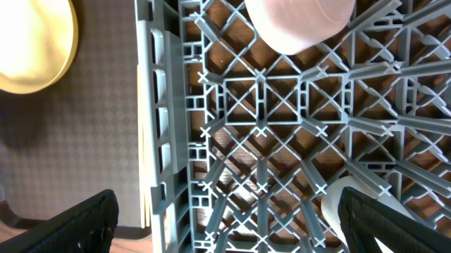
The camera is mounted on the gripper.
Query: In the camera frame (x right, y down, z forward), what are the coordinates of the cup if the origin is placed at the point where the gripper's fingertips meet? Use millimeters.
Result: (124, 53, 166)
